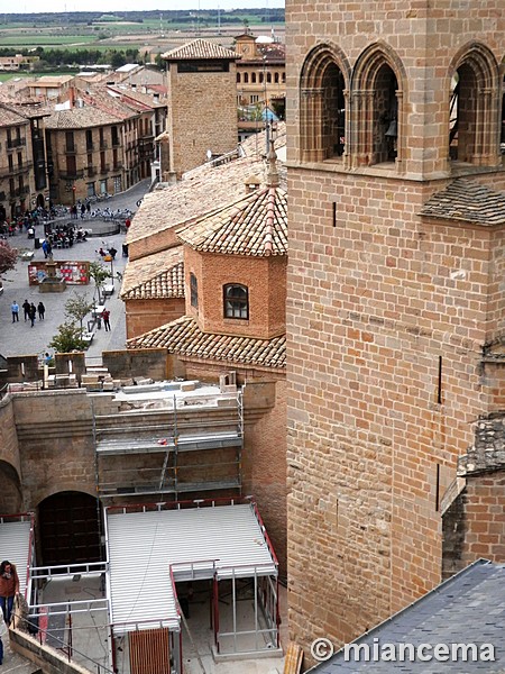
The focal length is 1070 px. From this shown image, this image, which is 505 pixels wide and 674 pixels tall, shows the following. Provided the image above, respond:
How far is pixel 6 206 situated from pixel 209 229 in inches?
2056

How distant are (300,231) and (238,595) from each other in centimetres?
1028

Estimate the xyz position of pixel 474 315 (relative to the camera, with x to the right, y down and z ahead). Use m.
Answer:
(2.85, -0.28, 13.77)

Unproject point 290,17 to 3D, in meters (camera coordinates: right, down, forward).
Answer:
(0.54, -4.56, 15.30)

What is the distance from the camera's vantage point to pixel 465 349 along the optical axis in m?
14.0

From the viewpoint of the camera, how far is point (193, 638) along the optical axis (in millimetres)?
21781

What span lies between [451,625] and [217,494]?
1437 cm

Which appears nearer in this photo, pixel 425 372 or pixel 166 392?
pixel 425 372

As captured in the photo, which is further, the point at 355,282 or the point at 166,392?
the point at 166,392

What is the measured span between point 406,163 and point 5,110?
63.5 metres

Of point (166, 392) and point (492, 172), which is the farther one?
point (166, 392)

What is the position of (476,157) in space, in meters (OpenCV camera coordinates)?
(3.03, -2.42, 14.50)

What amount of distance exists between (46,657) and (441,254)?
863cm

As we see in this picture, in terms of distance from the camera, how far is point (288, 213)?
52.7 feet

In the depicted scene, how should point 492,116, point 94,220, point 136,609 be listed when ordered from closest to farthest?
point 492,116 < point 136,609 < point 94,220

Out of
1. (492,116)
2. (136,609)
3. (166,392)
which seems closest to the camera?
(492,116)

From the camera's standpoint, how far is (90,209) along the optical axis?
7806 cm

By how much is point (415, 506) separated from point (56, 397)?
10.2m

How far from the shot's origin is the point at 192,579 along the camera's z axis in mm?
20922

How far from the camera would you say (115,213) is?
72188mm

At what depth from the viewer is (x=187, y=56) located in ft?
166

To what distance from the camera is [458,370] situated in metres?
14.1

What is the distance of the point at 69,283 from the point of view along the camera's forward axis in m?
49.9
